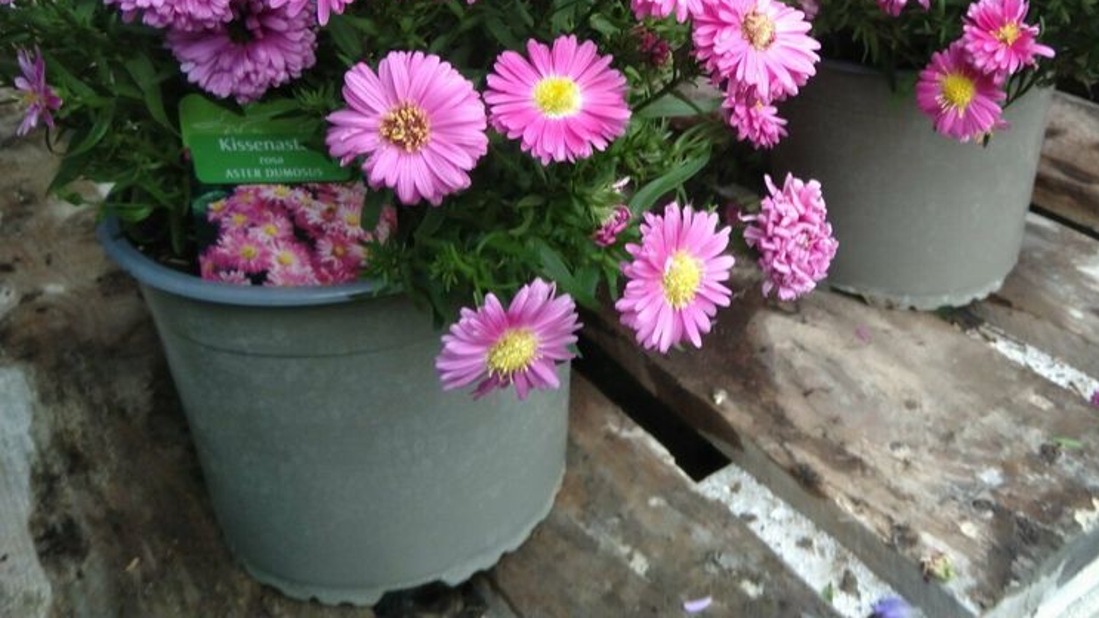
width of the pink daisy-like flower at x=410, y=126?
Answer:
4.4 centimetres
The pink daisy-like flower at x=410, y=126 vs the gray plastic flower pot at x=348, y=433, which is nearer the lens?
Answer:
the pink daisy-like flower
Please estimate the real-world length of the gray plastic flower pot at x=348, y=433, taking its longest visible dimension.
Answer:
18.1 centimetres
